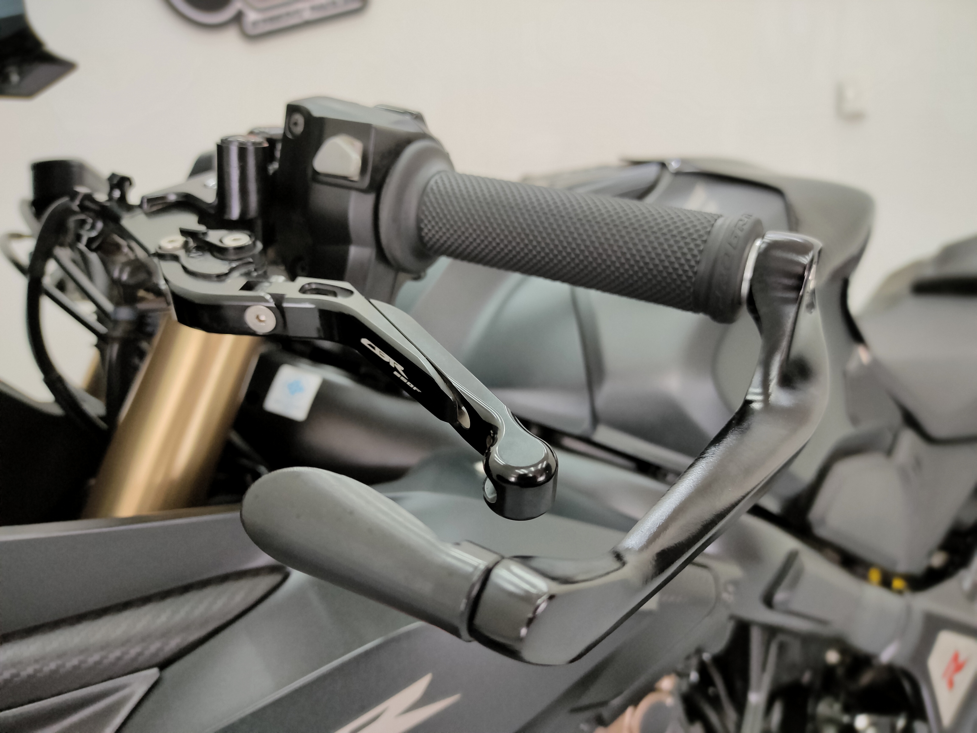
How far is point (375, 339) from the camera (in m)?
0.26
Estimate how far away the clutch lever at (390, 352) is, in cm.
27.1
